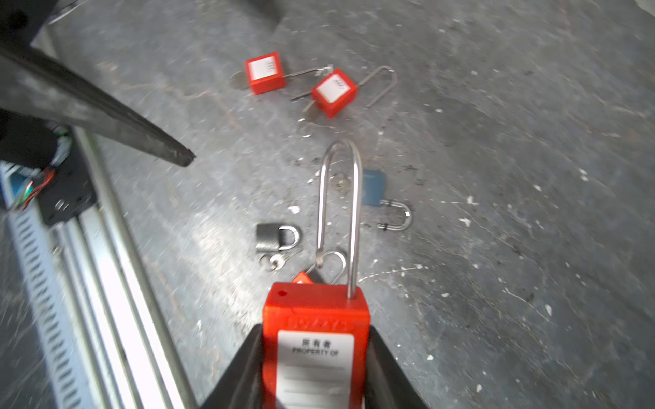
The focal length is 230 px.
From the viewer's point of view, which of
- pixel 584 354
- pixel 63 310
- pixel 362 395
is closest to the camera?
pixel 362 395

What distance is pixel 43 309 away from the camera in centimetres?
28.0

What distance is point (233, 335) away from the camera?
258 mm

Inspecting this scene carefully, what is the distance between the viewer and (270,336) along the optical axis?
0.272 feet

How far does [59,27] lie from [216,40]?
0.908 feet

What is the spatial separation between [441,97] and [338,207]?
189mm

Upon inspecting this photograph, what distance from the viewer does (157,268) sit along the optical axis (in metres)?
0.282

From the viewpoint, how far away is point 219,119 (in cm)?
31.6

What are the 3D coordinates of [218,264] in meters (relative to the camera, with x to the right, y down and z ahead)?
(-0.113, 0.067, 0.276)

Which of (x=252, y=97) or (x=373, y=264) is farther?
(x=252, y=97)

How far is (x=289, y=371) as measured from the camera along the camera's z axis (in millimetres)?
84

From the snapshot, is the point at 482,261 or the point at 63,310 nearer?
the point at 482,261

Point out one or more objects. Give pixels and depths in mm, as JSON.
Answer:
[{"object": "red padlock", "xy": [316, 319], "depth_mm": 82}]

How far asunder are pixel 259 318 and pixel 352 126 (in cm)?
24.4

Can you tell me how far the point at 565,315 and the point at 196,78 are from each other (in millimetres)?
519

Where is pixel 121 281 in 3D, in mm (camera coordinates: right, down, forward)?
(-235, 89, 283)

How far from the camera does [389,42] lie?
31.8 cm

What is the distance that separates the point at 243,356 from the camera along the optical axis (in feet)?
0.242
